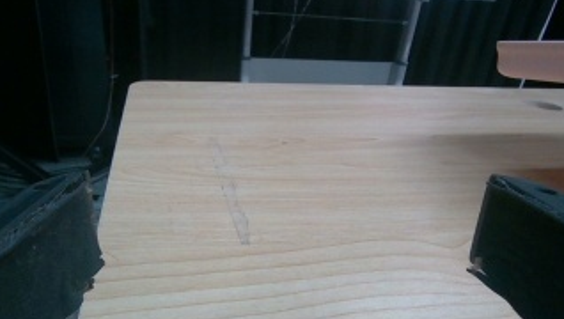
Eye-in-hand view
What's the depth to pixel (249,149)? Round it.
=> 0.31 m, roughly.
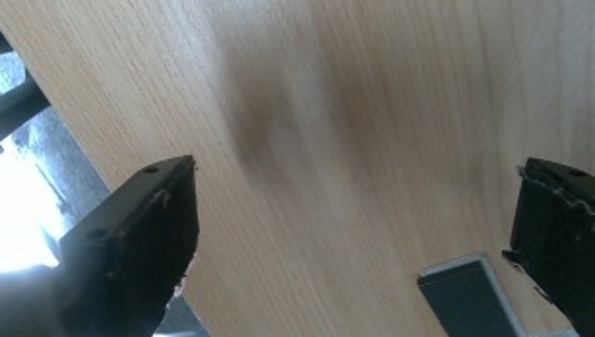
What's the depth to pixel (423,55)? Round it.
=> 0.10 m, roughly.
